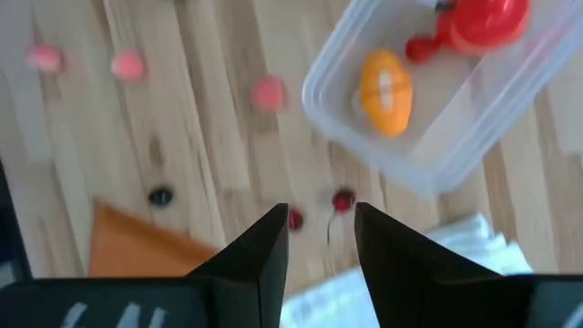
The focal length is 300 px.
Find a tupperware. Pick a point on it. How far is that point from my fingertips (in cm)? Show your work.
Where the fingertips would meet: pixel (326, 215), depth ≈ 10.9 cm
Tupperware: pixel (428, 100), depth ≈ 26.4 cm
Ahead = object depth − fingertip depth = 26.4 − 10.9 = 15.5 cm
Right of the fingertips ≈ 10.7 cm
Down from the fingertips ≈ -7.6 cm
Straight-line distance = √(ahead² + right² + down²) = √(15.5² + 10.7² + (-7.6)²) = 20.3 cm
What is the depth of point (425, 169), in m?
0.271
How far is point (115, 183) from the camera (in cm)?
35.9
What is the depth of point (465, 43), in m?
0.216
